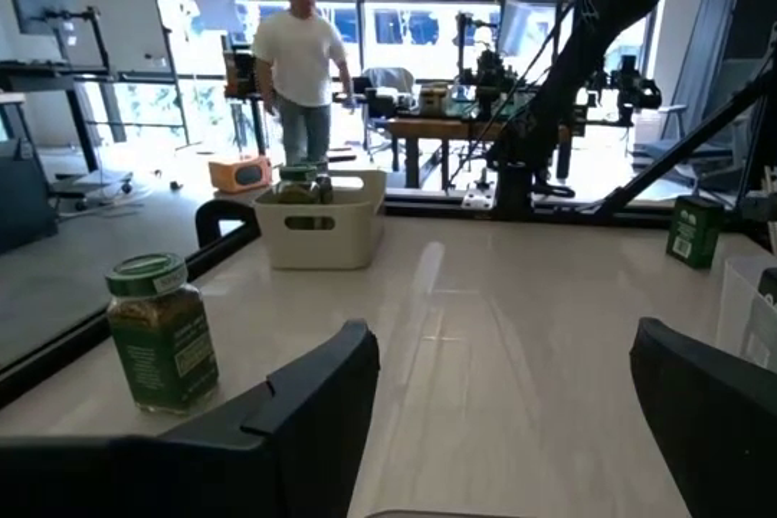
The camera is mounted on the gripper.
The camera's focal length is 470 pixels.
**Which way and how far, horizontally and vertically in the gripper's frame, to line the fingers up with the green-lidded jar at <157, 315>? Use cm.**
left by 21.4 cm and down by 8.3 cm

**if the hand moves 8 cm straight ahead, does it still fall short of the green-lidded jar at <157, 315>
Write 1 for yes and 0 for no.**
1

